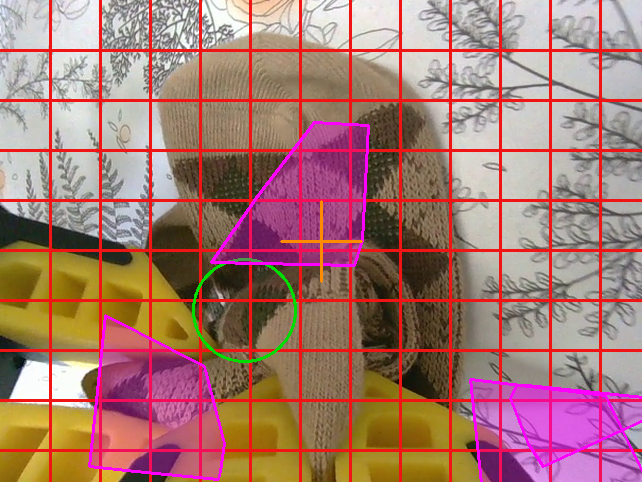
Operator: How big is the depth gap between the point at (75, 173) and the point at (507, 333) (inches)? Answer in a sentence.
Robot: Seen from the camera, the point at (75, 173) lies further off than the point at (507, 333) by about 3.7 inches.
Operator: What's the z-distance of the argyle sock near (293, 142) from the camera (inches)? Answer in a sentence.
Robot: Looking through the camera, the argyle sock near (293, 142) is about 4.3 inches away.
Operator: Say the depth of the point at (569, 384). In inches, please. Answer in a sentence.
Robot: Looking through the camera, the point at (569, 384) is about 3.6 inches away.
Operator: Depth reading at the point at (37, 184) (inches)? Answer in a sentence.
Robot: The z-distance from the camera to the point at (37, 184) is 8.4 inches.
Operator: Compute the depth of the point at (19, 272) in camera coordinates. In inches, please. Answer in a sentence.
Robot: The estimated depth of the point at (19, 272) from the camera is 3.8 inches.
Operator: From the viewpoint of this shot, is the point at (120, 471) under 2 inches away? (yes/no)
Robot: no
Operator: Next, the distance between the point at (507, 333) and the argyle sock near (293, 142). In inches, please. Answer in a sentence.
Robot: Between the point at (507, 333) and the argyle sock near (293, 142), the distance is 2.8 inches.
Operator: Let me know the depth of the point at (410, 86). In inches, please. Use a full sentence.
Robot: The camera's distance to the point at (410, 86) comes out to 4.2 inches.
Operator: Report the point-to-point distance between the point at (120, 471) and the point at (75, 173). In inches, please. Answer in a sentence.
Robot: Measured in 3D, the distance from the point at (120, 471) to the point at (75, 173) is 6.0 inches.
